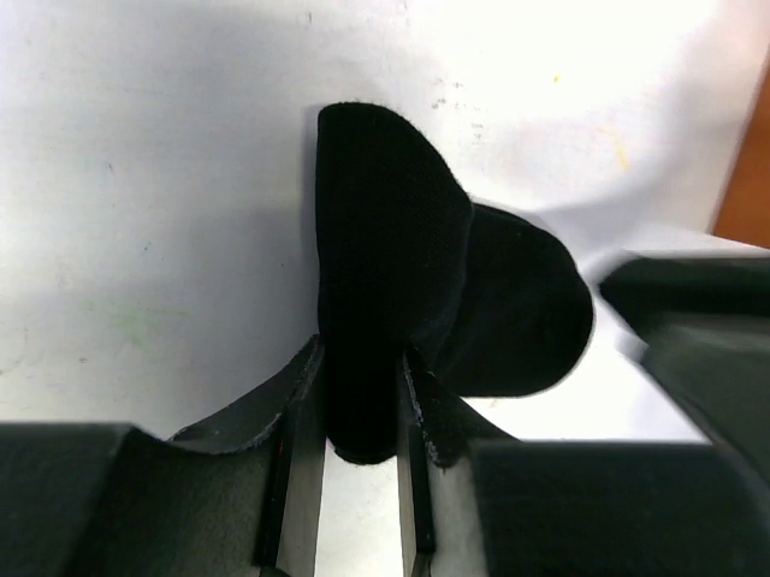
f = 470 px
(1) The black fabric ankle sock seen at (479, 291) - right of the hand or not?
Solution: Yes
(2) If the end effector travels 68 mm straight along where it's pointed, does it stop short of the black fabric ankle sock seen at (479, 291)?
Solution: No
